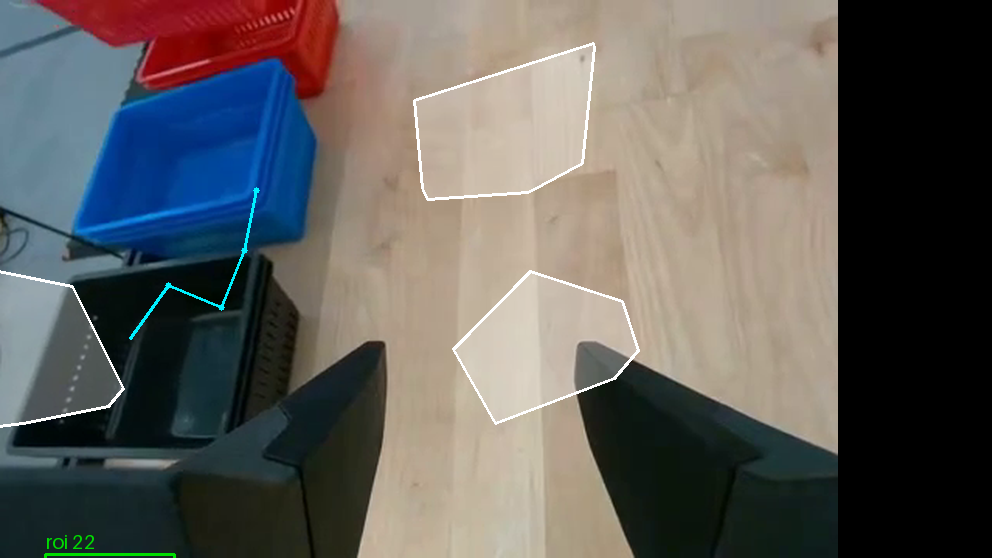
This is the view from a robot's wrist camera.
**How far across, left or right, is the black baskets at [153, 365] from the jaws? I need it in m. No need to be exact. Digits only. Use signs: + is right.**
-0.21

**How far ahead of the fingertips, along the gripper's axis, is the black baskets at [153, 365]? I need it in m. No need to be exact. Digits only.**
0.21

